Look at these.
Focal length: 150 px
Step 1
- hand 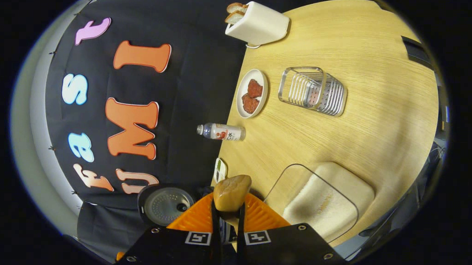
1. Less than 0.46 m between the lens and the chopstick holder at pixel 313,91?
Yes.
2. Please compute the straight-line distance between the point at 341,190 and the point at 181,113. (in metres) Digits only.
0.715
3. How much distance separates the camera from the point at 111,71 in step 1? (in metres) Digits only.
0.450
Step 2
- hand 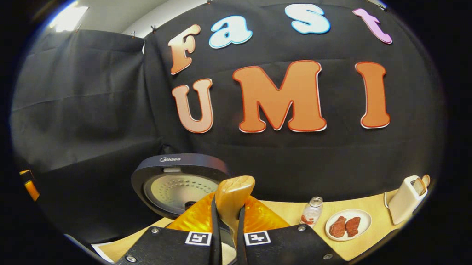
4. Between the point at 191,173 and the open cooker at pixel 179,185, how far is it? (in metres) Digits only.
0.075
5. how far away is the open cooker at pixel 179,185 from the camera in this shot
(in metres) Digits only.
0.262
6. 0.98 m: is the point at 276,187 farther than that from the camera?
No.
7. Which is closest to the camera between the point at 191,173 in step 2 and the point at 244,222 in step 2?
point at 244,222 in step 2
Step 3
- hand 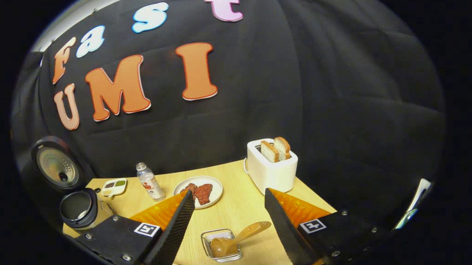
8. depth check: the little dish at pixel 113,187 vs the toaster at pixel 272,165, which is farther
little dish
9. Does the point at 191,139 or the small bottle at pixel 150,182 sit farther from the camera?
point at 191,139
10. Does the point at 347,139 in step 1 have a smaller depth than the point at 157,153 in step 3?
Yes.
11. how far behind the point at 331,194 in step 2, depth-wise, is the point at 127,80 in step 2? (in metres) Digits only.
0.210
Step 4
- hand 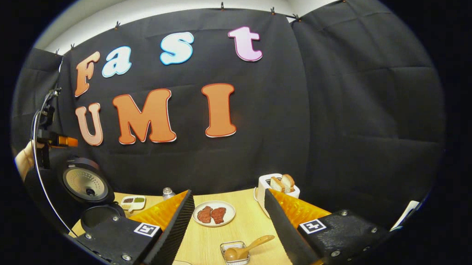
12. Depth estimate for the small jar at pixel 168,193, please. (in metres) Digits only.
0.510
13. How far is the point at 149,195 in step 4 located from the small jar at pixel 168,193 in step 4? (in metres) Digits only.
0.341
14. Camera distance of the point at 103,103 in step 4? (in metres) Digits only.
0.580
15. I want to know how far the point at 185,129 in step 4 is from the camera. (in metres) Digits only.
0.718
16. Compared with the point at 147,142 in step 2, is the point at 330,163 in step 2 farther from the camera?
No.
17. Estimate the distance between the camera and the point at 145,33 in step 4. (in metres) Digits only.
0.549
